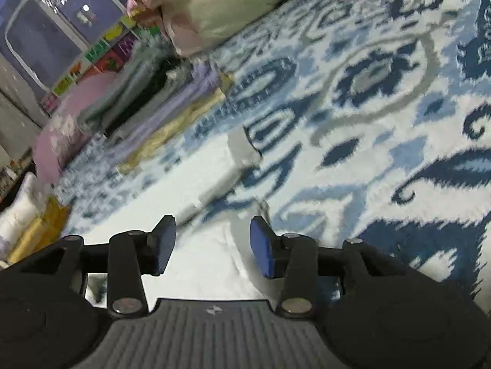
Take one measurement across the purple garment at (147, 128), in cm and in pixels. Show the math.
Physical span: about 28.0 cm
Edges: (108, 163), (214, 69)
Span in the image = sqrt((214 - 108)^2 + (163 - 69)^2) = 142 px
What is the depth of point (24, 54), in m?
1.594
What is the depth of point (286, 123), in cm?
31.3
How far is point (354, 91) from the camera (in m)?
0.264
